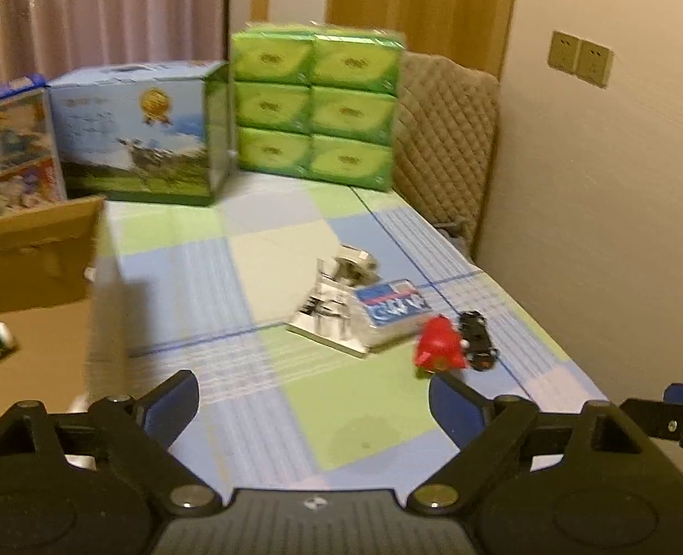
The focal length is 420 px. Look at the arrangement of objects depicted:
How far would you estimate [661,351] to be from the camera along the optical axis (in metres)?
0.698

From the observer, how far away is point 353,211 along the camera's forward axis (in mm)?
627

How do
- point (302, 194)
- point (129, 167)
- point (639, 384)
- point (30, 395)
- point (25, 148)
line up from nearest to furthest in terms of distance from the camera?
point (30, 395) → point (25, 148) → point (129, 167) → point (302, 194) → point (639, 384)

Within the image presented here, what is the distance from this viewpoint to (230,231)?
556 millimetres

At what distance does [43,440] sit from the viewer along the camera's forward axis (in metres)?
0.066

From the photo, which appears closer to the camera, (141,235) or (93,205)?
(93,205)

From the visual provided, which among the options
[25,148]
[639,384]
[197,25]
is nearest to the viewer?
[25,148]

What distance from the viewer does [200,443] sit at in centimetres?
31.5

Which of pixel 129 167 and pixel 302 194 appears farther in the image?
pixel 302 194

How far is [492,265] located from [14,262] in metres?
1.121

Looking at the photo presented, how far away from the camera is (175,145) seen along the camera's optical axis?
532mm

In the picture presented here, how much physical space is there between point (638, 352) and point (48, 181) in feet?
3.797

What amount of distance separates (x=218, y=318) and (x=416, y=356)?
210 millimetres

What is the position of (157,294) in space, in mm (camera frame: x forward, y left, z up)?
(446, 210, -19)

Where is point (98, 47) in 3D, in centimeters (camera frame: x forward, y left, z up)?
(108.4, 81.7, 78.8)

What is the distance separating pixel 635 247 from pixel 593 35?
46.5 centimetres

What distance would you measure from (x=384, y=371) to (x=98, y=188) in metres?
0.517

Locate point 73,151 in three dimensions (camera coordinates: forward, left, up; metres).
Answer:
(0.529, 0.412, 0.197)

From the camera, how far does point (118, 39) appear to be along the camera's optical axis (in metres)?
1.112

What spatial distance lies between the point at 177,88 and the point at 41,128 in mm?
197

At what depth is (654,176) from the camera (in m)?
0.649

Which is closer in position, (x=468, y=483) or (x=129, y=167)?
(x=468, y=483)

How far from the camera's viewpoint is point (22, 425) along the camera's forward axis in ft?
0.231
